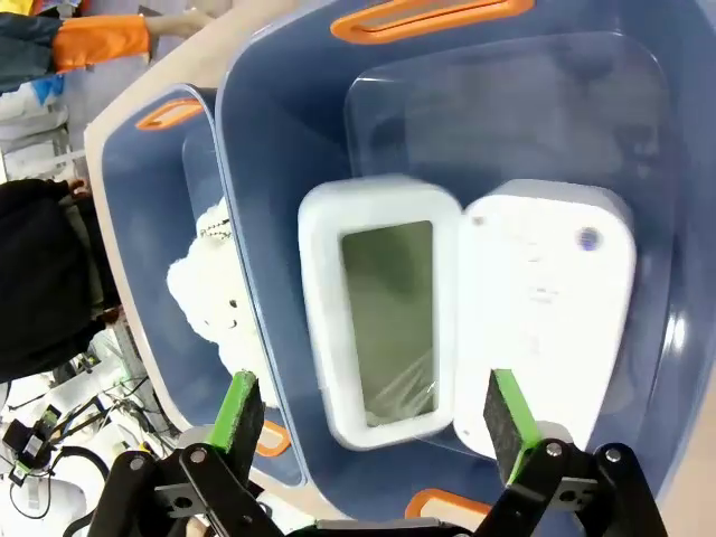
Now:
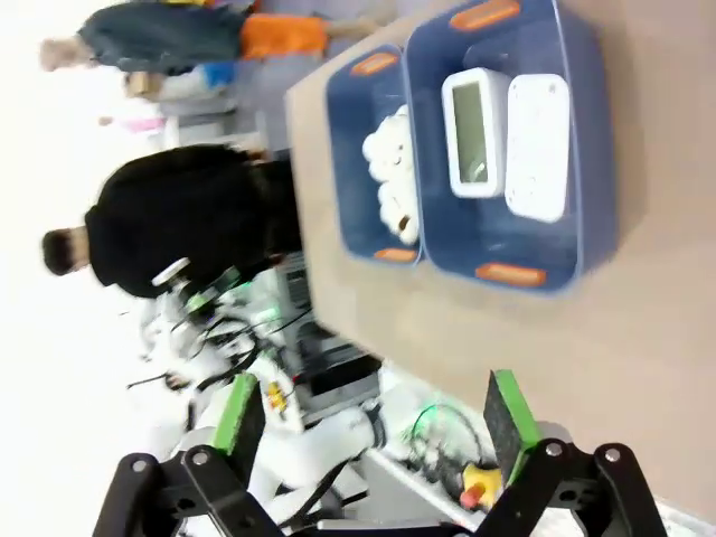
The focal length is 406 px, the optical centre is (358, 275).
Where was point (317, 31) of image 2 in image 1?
[140, 31]
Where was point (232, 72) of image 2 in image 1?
[61, 81]
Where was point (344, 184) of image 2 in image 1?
[153, 315]
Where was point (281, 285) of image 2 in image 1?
[123, 343]
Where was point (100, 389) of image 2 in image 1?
out of view
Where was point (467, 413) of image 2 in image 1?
hidden
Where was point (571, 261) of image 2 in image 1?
hidden
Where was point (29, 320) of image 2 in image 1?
out of view
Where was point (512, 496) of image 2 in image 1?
on the gripper
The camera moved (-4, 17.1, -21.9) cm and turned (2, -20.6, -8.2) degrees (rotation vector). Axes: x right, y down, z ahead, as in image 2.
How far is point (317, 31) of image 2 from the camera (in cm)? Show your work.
In image 1: (140, 31)
Lens distortion: too large to triangulate
Depth: about 178.8 cm
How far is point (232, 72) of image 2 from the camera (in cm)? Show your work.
In image 1: (61, 81)
Lens distortion: too large to triangulate
Depth: about 470.4 cm
